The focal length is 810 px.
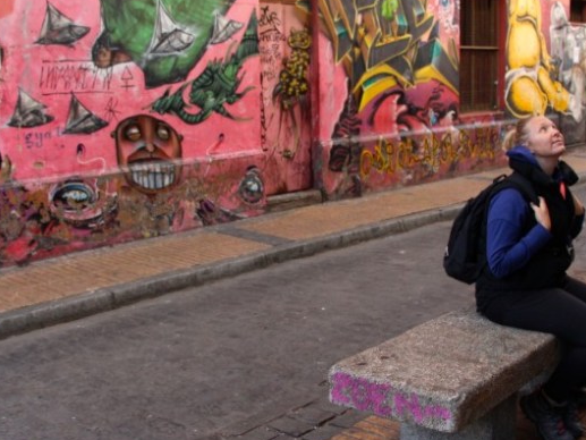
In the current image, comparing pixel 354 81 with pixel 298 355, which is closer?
pixel 298 355

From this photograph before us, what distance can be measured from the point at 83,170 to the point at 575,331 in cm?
589

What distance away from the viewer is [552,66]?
665 inches

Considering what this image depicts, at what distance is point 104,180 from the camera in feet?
28.0

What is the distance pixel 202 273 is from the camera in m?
7.67

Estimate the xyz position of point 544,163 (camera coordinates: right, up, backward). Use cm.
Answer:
(122, 27, -398)

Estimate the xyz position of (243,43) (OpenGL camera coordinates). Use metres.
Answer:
(-0.61, 2.17, -9.93)

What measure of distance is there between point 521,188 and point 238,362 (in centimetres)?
247

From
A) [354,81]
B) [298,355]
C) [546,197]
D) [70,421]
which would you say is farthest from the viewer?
[354,81]

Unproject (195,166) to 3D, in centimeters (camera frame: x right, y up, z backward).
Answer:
(-114, 63, -943)

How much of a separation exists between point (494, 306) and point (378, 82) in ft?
28.2

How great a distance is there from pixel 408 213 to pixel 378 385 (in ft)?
24.4

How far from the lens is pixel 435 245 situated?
30.4 feet

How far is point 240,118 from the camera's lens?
10044mm

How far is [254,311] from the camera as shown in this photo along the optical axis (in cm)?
675

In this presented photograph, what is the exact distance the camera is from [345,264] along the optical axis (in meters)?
8.39

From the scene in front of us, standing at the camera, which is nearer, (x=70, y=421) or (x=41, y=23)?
(x=70, y=421)

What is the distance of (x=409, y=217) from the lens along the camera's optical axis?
1035 cm

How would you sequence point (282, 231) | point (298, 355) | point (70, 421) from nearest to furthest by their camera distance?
point (70, 421) → point (298, 355) → point (282, 231)

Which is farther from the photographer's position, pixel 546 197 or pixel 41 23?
pixel 41 23

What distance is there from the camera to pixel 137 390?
504 centimetres

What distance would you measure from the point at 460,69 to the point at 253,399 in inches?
422

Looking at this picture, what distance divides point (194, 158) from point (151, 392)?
4.82 meters
